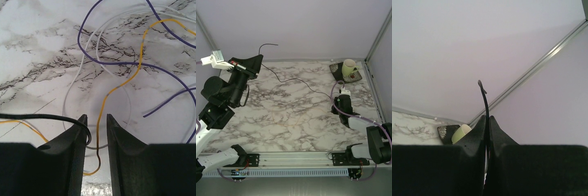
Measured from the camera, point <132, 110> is sixteen centimetres away.
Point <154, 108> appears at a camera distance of fifteen centimetres.
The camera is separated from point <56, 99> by seventeen centimetres.
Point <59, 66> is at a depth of seventeen centimetres.
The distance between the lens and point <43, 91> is eighteen centimetres.
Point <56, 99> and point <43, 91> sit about two centimetres from each other.
